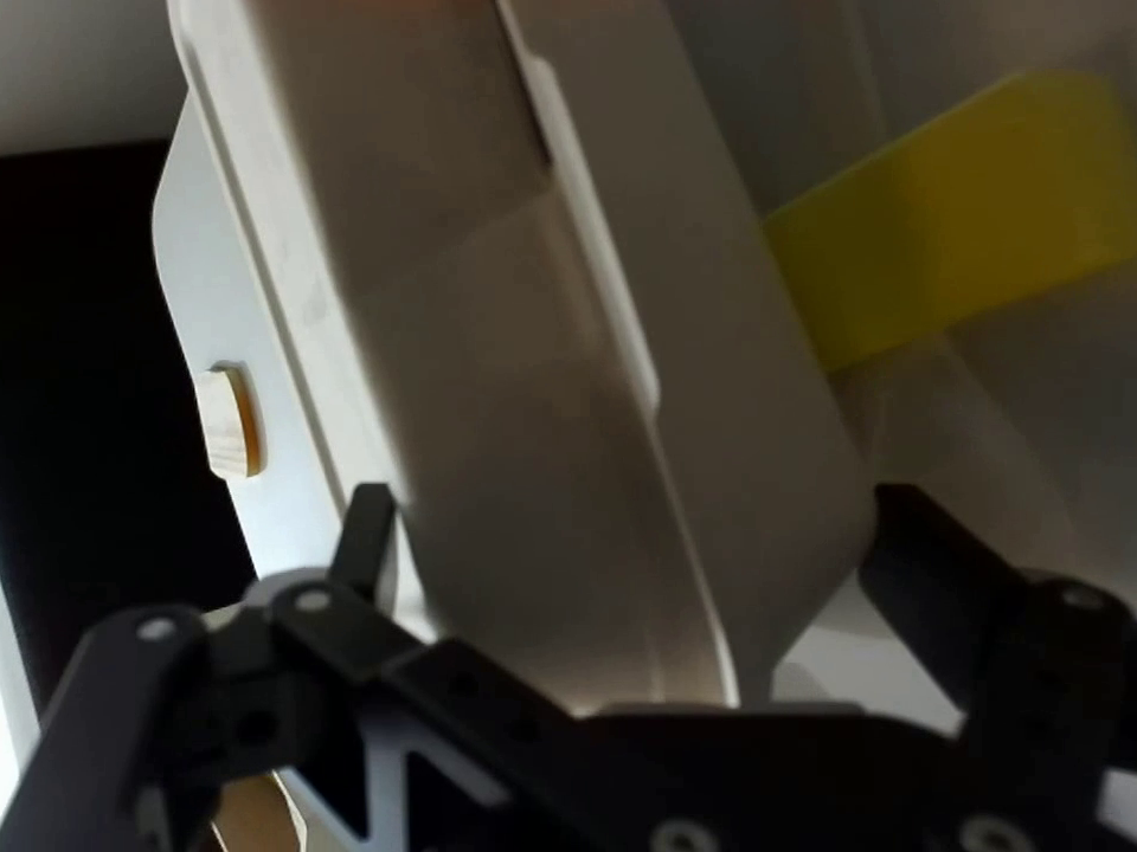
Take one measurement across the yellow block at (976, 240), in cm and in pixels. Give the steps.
Actual size: about 3.1 cm
Edge pixels: (930, 121), (1002, 306)
Apparent size = sqrt((1002 - 930)^2 + (306 - 121)^2) = 199 px
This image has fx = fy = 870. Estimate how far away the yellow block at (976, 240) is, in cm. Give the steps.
Depth = focal length * actual size / apparent size = 870 * 3.1 / 199 = 13.6 cm
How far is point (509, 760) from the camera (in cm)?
8.1
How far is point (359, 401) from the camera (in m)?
0.139
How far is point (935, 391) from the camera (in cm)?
16.9
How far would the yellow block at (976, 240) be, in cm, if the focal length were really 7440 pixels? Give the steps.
Depth = focal length * actual size / apparent size = 7440 * 3.1 / 199 = 115.9 cm
